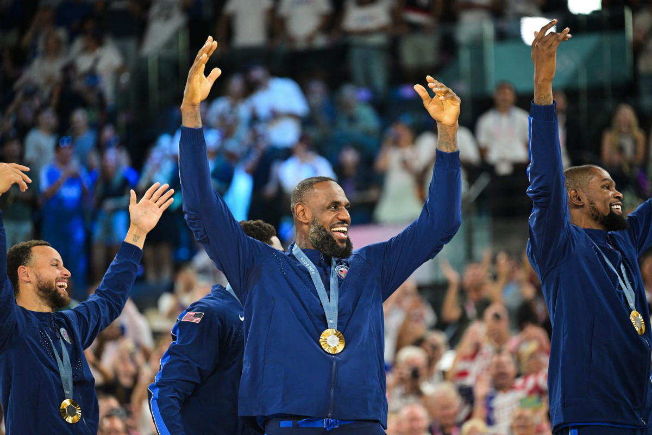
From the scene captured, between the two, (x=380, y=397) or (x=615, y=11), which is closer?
(x=380, y=397)

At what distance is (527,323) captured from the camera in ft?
48.7

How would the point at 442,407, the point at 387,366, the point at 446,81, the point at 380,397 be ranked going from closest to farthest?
the point at 380,397, the point at 442,407, the point at 387,366, the point at 446,81

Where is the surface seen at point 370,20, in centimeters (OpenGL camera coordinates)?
(51, 225, -2134)

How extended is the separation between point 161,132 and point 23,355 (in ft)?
44.2

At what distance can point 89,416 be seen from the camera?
7832mm

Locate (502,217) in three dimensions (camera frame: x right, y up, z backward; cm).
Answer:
(166, 0, -1756)

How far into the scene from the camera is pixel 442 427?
13.1 metres

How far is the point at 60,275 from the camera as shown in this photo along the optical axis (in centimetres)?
836

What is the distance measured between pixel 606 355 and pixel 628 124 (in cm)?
1019

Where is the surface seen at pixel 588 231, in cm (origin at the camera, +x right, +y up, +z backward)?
(109, -6, -779)

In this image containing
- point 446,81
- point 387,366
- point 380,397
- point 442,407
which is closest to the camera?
point 380,397

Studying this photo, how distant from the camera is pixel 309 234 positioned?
23.8 ft

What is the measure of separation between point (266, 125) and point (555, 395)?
13728 millimetres

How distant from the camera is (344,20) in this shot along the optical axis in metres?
21.7

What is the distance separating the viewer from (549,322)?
14.8 meters

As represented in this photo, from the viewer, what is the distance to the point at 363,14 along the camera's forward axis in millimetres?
21484

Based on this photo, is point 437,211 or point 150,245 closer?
point 437,211

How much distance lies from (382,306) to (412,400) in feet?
21.7

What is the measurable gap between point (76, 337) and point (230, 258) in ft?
4.82

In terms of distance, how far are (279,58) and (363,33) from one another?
107 cm

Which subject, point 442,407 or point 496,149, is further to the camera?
point 496,149

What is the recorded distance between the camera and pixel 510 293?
625 inches
